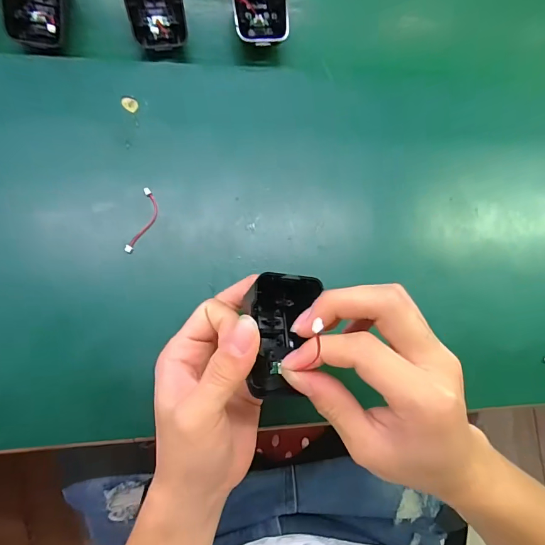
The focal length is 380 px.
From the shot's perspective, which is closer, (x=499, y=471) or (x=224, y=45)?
(x=499, y=471)

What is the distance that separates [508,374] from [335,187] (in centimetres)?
22.0

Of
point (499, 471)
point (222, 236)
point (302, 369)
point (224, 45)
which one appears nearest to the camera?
point (302, 369)

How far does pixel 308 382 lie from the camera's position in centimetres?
19.2

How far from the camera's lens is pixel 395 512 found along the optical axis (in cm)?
35.6

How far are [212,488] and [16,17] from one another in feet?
1.220

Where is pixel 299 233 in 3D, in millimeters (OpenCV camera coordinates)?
(23, -30, 315)

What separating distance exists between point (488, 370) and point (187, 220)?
28.5cm

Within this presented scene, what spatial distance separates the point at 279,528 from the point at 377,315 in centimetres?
28.5

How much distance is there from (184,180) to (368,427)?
0.765 feet

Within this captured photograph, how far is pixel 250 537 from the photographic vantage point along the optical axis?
0.342 metres

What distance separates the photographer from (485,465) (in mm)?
207

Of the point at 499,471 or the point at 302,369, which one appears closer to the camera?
the point at 302,369

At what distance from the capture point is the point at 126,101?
0.327 metres

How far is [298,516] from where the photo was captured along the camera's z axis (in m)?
0.357

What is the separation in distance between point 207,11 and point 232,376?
1.062 ft

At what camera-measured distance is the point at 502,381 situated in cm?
31.1

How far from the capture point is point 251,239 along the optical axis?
31.2cm

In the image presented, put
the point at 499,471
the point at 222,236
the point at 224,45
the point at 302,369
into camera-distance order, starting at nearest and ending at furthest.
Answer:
the point at 302,369, the point at 499,471, the point at 222,236, the point at 224,45

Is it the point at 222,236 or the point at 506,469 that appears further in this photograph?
the point at 222,236

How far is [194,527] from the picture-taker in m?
0.214

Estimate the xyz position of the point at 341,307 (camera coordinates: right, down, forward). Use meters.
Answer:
(0.034, 0.018, 0.184)

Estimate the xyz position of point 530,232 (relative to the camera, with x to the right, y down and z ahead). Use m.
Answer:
(0.233, -0.034, 0.340)
